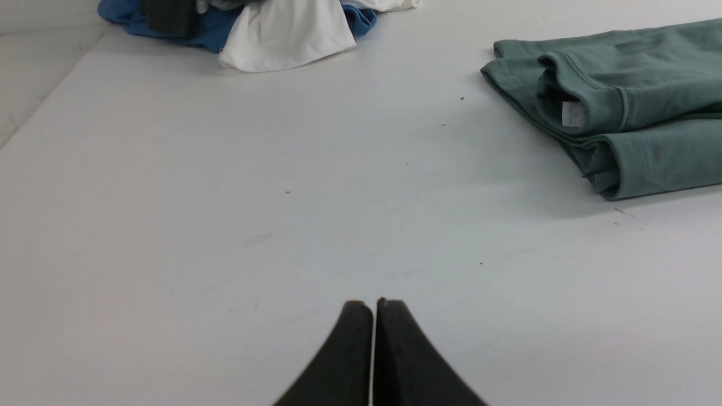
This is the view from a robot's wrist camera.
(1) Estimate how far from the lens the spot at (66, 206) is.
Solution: 15.4in
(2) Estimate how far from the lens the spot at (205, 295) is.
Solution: 12.2in
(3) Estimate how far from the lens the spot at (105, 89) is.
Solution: 21.6in
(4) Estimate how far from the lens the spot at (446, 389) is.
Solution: 3.1in
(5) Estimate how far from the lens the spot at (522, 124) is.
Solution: 16.6in
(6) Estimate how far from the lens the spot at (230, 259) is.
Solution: 13.0in
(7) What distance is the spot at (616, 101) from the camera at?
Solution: 13.5in
